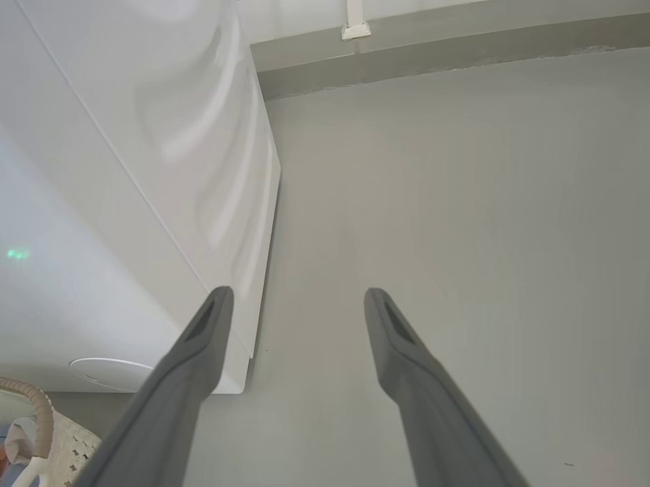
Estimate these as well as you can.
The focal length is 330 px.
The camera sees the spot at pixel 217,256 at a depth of 32.8 centimetres.
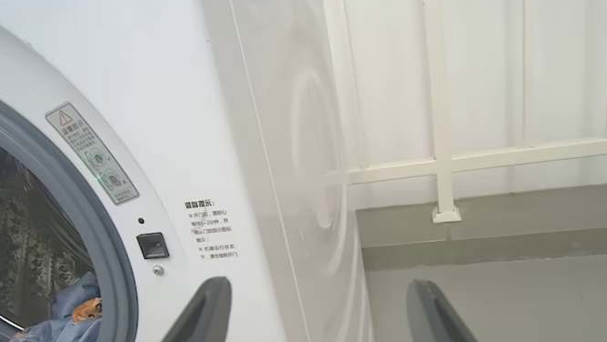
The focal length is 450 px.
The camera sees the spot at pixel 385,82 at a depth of 121.2 centimetres.
